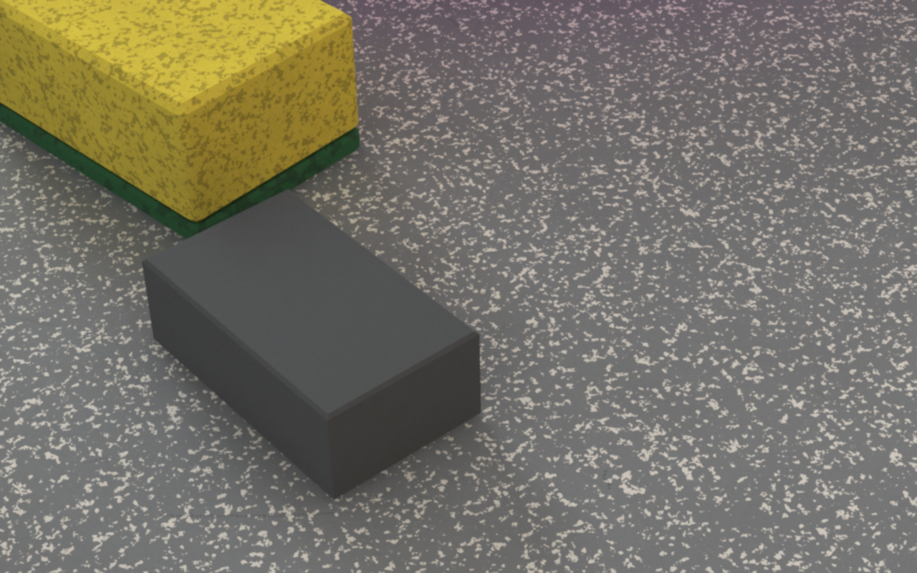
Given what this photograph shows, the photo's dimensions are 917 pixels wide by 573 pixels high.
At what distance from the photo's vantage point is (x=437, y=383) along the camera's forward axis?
419 millimetres

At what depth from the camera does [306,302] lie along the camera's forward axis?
0.43m

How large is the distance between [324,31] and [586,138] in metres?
0.08

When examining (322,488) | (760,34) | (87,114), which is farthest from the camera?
(760,34)

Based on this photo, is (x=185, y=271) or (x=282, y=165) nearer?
(x=185, y=271)

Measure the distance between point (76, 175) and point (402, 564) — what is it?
15.8 centimetres

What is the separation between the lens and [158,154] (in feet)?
1.55

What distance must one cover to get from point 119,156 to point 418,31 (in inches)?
4.15

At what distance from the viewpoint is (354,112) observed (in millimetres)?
503

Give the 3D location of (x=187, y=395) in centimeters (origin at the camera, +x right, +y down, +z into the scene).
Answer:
(-6.0, 2.4, 44.2)

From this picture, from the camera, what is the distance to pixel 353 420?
406mm

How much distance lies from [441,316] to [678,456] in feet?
0.19

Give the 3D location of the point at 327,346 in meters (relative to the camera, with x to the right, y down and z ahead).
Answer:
(-0.027, 0.012, 0.417)

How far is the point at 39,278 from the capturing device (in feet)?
1.56

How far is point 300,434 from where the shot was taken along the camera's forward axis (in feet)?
1.36

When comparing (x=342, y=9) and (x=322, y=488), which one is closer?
(x=322, y=488)

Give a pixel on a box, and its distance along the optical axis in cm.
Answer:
(314, 341), 41.8 cm

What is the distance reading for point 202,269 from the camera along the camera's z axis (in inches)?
17.22
